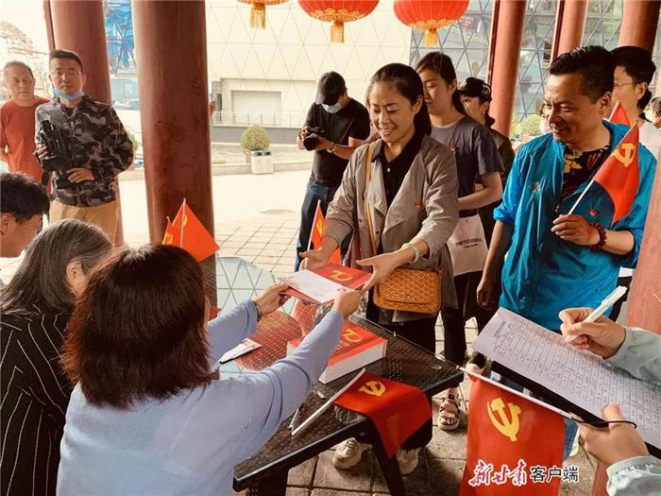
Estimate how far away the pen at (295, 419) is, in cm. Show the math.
Edge pixels: (299, 409), (290, 431)
Physical size parallel to the image plane ≈ 6.0 cm
Apparent size = √((299 - 290)² + (431 - 409)²) = 24 px
Focal length ≈ 480 px
Distance from the camera = focal length · physical size / apparent size = 480 · 6.0 / 24 = 120.0 cm
